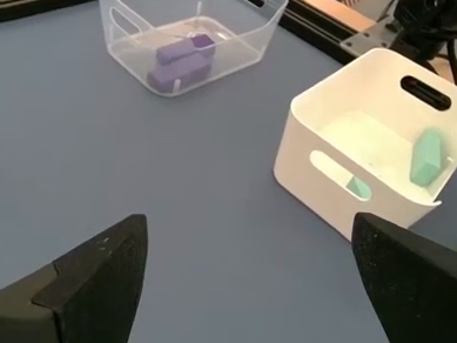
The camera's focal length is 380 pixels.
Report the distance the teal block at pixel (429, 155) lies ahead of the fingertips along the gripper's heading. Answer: Approx. 26cm.
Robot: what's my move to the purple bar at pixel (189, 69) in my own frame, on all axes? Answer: 3cm to the left, then 2cm up, then 32cm forward.
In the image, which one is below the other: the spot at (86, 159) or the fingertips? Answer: The fingertips.
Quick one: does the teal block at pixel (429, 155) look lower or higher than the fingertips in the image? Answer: Higher.
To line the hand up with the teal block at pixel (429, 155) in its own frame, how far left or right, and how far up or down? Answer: 20cm to the right, then 6cm down.
